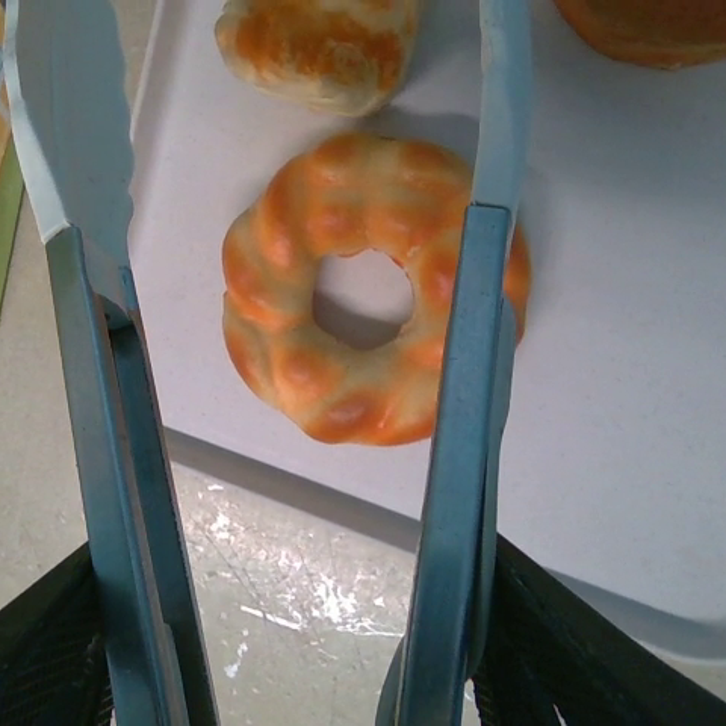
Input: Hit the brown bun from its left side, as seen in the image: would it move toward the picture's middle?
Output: No
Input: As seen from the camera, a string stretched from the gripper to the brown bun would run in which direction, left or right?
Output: Right
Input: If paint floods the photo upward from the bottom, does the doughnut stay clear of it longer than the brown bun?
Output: No
